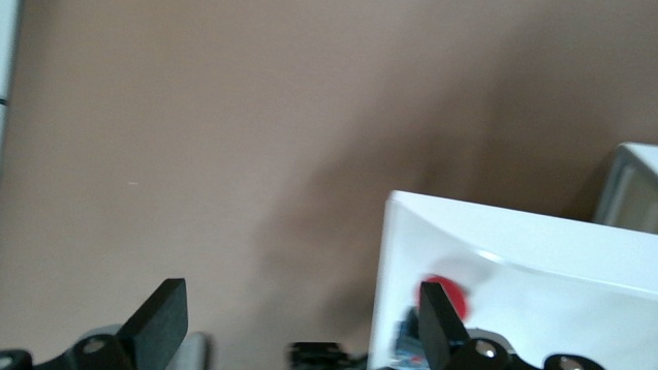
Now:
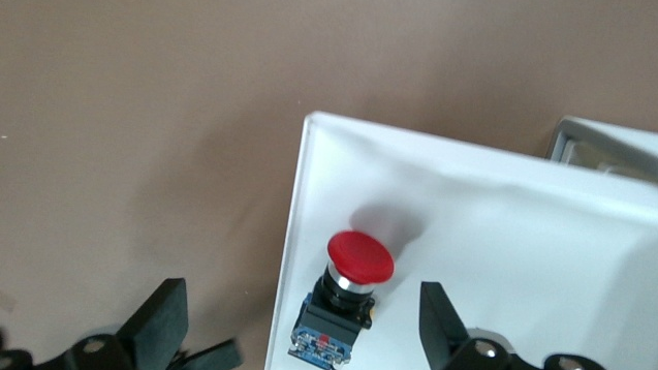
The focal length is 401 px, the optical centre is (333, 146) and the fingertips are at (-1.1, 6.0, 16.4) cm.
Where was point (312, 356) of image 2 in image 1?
[405, 369]
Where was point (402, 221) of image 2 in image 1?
[475, 269]
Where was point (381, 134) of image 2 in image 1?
[446, 216]
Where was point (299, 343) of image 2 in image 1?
[394, 360]
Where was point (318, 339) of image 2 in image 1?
[411, 358]
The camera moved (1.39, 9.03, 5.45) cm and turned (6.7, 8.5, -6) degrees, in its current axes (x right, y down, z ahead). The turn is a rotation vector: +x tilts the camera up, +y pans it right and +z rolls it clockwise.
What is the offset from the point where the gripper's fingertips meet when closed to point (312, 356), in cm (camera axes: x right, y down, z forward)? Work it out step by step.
Same point in image 1: (405, 369)
Lens distortion: small
Without the rotation = (405, 369) rotated by (-6.7, -8.5, 6) degrees = (320, 436)
Disparity in y = 436 − 356 = 80 px
Pixels from centre = 436 − 146 = 290 px
Depth = (focal length × move down − pixels from centre × move ahead) ÷ disparity = (401 × 9.03 − 290 × 5.45) ÷ 80 = (3621.03 − 1580.5) ÷ 80 = 2040.53 ÷ 80 = 25.5 cm
Right of the camera ≈ -1.3 cm
Down from the camera ≈ 13.5 cm
Offset = (right, down, depth) − fingertips = (-1.3, 13.5, 25.5) − (-1.1, 6.0, 16.4) = (-0.2, 7.5, 9.1) cm
Between the fingers? no
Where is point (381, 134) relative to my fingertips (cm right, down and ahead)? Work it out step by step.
Same point in image 1: (446, 216)
Lens distortion: small
Without the rotation = (446, 216) rotated by (-6.7, -8.5, 6) degrees = (376, 271)
Disparity in y = 271 − 134 = 137 px
Pixels from centre = 271 − 146 = 125 px
Depth = (focal length × move down − pixels from centre × move ahead) ÷ disparity = (401 × 9.03 − 125 × 5.45) ÷ 137 = (3621.03 − 681.25) ÷ 137 = 2939.78 ÷ 137 = 21.5 cm
Right of the camera = (x − centre x) × depth ÷ focal length = (381 − 333) × 21.5 ÷ 401 = 2.6 cm
Down from the camera = (y − centre y) × depth ÷ focal length = (134 − 146) × 21.5 ÷ 401 = -0.6 cm
Offset = (right, down, depth) − fingertips = (2.6, -0.6, 21.5) − (-1.1, 6.0, 16.4) = (3.7, -6.6, 5.1) cm
Between the fingers? no
